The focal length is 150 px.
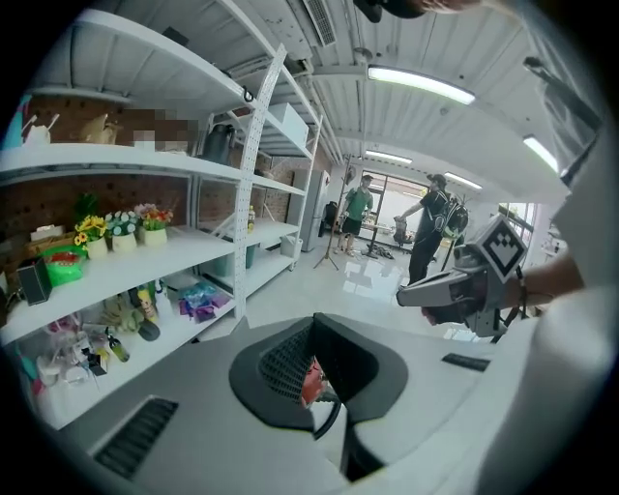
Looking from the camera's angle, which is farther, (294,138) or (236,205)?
(294,138)

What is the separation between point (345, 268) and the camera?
2.41 m

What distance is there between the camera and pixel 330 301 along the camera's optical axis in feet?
4.87

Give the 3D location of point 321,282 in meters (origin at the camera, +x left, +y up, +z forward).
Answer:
(-0.132, -0.461, 1.815)

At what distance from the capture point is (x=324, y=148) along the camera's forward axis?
11.561 ft

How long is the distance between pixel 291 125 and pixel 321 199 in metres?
1.62

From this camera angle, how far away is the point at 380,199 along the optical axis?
16.308 feet

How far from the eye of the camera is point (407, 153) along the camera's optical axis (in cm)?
318.9

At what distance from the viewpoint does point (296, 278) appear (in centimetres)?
177.5

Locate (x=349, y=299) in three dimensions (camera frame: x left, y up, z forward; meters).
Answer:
(-0.436, -0.600, 1.577)

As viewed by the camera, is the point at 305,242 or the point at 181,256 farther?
the point at 305,242

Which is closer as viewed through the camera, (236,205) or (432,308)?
(432,308)

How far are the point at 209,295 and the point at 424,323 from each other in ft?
6.82

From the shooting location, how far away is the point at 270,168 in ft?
5.64

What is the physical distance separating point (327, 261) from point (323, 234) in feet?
7.04

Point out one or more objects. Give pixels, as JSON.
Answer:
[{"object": "vacuum cleaner", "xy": [309, 382]}]

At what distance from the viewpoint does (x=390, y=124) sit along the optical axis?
2194 millimetres

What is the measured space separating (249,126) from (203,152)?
28.7 cm
